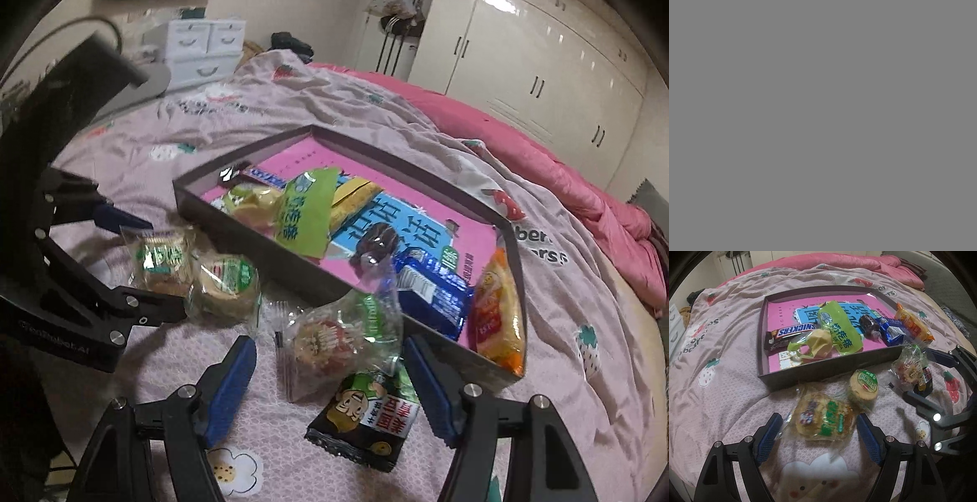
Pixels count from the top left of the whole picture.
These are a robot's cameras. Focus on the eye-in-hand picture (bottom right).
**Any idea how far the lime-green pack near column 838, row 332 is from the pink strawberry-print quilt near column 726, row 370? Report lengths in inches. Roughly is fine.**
7 in.

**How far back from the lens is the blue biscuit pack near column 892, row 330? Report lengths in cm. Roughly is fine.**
15 cm.

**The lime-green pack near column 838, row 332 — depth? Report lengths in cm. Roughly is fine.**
14 cm.

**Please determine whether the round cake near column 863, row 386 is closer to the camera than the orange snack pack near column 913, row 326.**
Yes.

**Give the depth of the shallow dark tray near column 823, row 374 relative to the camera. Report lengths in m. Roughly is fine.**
0.13 m.

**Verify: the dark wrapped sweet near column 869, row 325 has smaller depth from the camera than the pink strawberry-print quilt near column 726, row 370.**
No.

